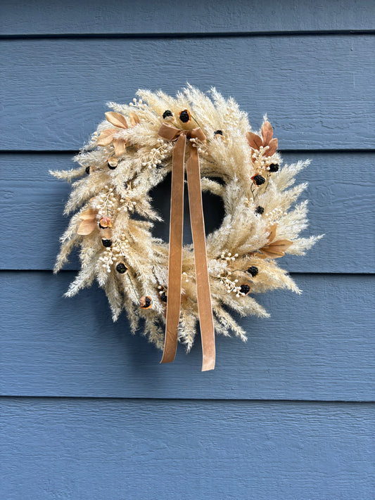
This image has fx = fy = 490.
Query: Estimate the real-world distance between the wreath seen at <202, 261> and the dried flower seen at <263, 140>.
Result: 22.7 centimeters
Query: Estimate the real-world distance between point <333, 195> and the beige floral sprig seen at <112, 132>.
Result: 40.3 centimeters
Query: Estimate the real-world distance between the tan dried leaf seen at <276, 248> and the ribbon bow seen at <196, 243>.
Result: 13.0 centimeters
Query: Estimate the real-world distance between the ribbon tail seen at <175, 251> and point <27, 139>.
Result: 36.1 centimeters
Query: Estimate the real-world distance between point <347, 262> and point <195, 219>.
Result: 29.2 centimeters
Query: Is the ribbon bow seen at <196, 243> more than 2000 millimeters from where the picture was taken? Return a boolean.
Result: false
